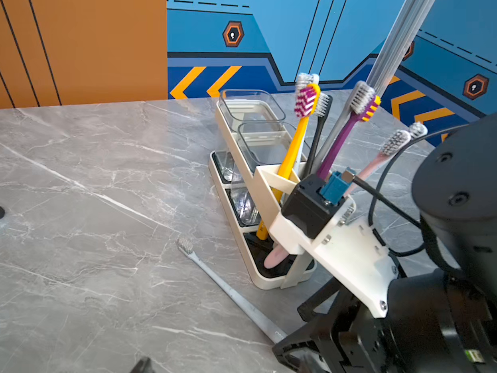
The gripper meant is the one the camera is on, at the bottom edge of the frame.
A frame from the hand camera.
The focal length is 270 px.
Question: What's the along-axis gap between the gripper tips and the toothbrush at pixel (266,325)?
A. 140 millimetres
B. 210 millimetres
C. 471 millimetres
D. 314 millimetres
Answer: A. 140 millimetres

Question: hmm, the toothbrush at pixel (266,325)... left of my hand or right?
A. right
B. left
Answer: A. right

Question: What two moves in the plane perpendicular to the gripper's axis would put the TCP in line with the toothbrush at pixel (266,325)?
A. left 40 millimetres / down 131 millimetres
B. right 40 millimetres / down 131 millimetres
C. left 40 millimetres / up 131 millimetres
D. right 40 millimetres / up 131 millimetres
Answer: B. right 40 millimetres / down 131 millimetres

